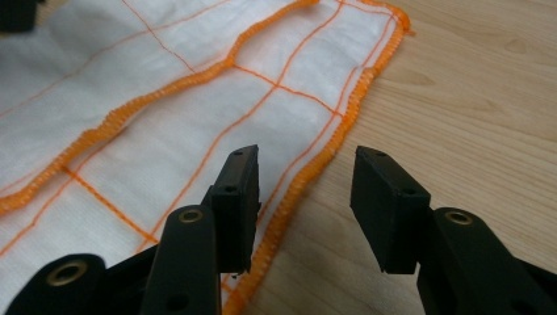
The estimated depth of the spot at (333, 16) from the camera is 18.5 cm.
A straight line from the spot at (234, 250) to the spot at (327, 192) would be 6.2 cm long.
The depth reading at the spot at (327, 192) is 12.5 cm.
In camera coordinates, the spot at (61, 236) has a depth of 11.1 cm.
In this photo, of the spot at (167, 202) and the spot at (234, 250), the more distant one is the spot at (167, 202).
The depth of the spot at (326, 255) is 11.2 cm.
